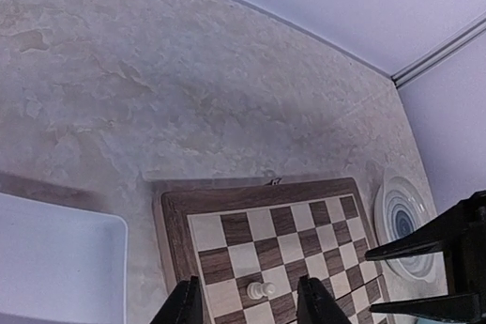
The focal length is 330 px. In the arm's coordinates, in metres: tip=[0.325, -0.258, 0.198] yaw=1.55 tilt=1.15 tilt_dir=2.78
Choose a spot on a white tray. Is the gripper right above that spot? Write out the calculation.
White tray: at (34, 278)
Where the gripper would land: (114, 302)
Error right in the image ≈ -0.061 m
Error up in the image ≈ 0.008 m
Image right, in the arm's axes = (cos(yaw), sin(yaw)) = (cos(1.55), sin(1.55)) = (0.021, 1.000)
Image up, in the arm's axes = (-sin(yaw), cos(yaw)) = (-1.000, 0.021)
Move = error right * image right + error up * image up = -0.061 * (0.021, 1.000) + 0.008 * (-1.000, 0.021) = (-0.009, -0.061) m
Target = tip + move = (0.325, -0.258) + (-0.009, -0.061) = (0.316, -0.319) m
Length of the move = sqrt((-0.009)^2 + (-0.061)^2) = 0.062 m
Lined up (within 0.02 m)? 0.062 >= 0.02, so no
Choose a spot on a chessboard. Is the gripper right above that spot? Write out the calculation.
Chessboard: at (278, 234)
Where the gripper would land: (114, 302)
Error right in the image ≈ 0.157 m
Error up in the image ≈ 0.080 m
Image right, in the arm's axes = (cos(yaw), sin(yaw)) = (cos(1.55), sin(1.55)) = (0.021, 1.000)
Image up, in the arm's axes = (-sin(yaw), cos(yaw)) = (-1.000, 0.021)
Move = error right * image right + error up * image up = 0.157 * (0.021, 1.000) + 0.080 * (-1.000, 0.021) = (-0.077, 0.159) m
Target = tip + move = (0.325, -0.258) + (-0.077, 0.159) = (0.248, -0.099) m
Length of the move = sqrt((-0.077)^2 + 0.159^2) = 0.177 m
Lined up (within 0.02 m)? 0.177 >= 0.02, so no
